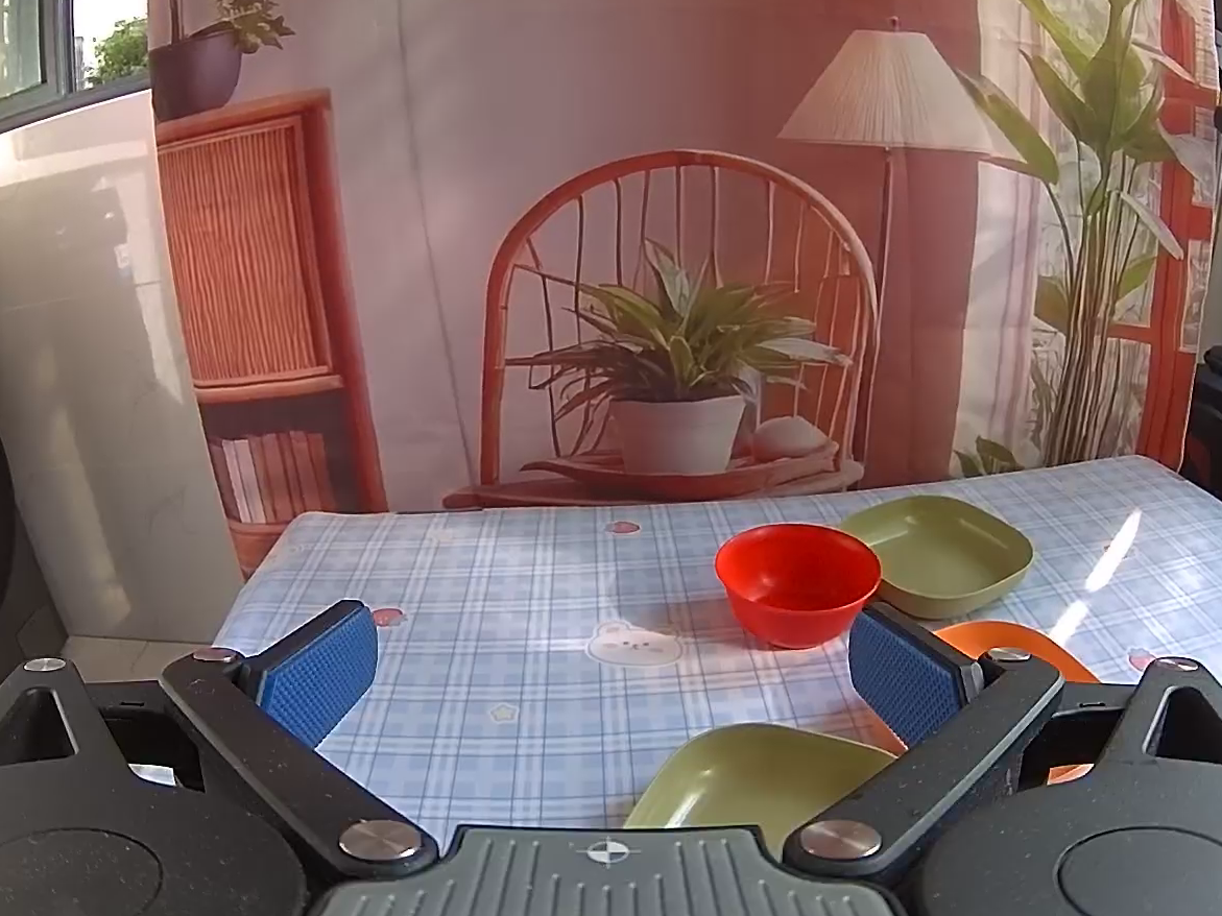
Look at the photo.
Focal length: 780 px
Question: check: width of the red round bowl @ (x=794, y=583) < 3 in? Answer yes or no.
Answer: No.

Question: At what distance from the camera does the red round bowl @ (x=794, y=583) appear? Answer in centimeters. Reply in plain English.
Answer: The red round bowl @ (x=794, y=583) has a depth from the camera of 57 cm.

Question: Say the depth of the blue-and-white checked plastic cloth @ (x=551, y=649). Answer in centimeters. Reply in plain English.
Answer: The estimated depth of the blue-and-white checked plastic cloth @ (x=551, y=649) from the camera is 54 cm.

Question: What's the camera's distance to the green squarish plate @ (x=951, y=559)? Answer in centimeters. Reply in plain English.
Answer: Along the camera's viewing axis, the green squarish plate @ (x=951, y=559) is 60 cm out.

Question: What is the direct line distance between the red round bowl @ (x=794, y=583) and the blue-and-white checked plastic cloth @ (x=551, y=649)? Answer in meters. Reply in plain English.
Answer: The estimated distance from the blue-and-white checked plastic cloth @ (x=551, y=649) to the red round bowl @ (x=794, y=583) is 0.19 m.

